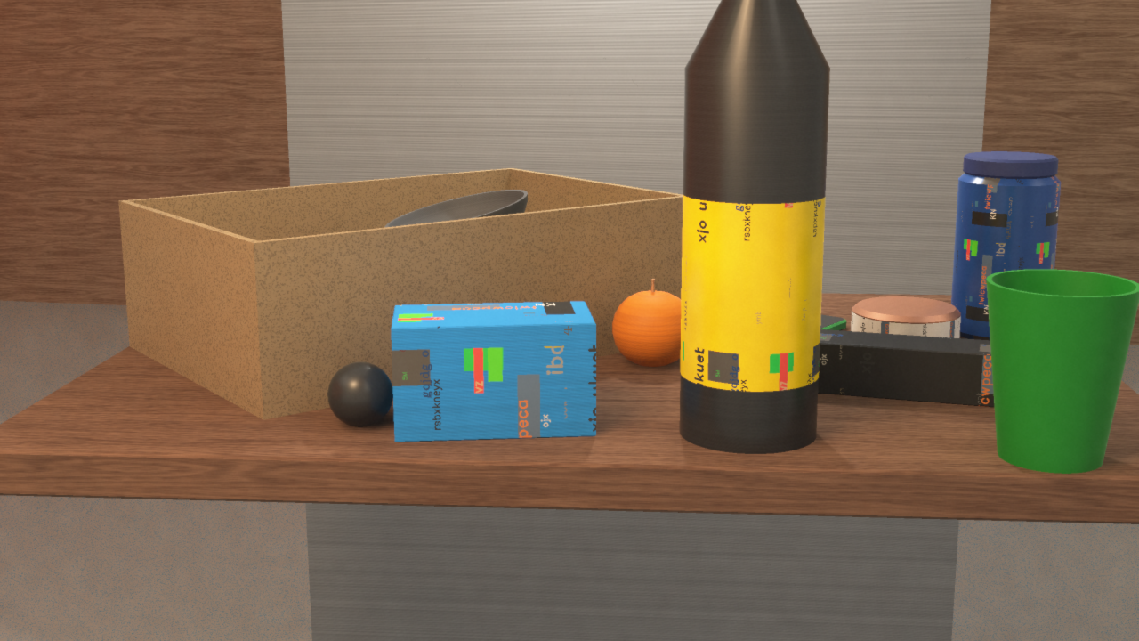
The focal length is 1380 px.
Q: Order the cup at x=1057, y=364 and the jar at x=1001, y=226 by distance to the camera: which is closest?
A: The cup
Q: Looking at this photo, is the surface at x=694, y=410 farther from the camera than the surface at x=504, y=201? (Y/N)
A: N
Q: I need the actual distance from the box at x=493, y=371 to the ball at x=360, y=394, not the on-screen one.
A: About 89 mm
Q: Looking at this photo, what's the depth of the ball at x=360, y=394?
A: About 883 mm
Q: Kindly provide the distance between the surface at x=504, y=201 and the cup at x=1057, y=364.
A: About 518 mm
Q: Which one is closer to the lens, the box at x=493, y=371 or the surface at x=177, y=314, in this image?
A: The box at x=493, y=371
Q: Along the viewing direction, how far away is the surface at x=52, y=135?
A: About 4397 mm
